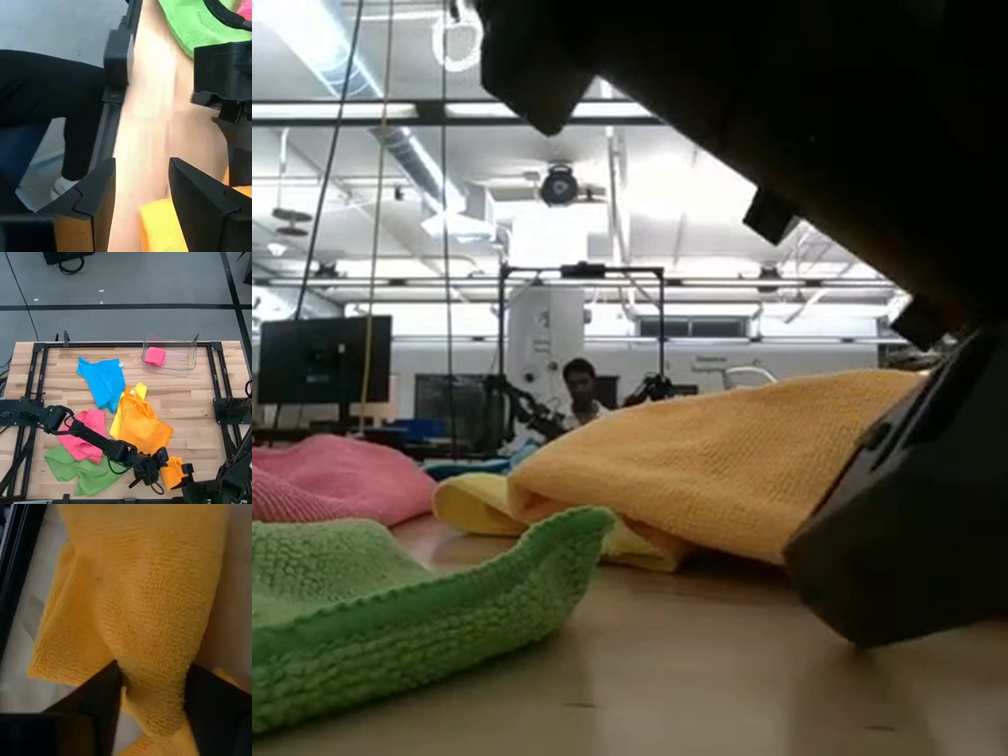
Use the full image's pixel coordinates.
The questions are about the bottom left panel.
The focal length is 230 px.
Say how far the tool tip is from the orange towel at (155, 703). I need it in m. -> 0.018 m
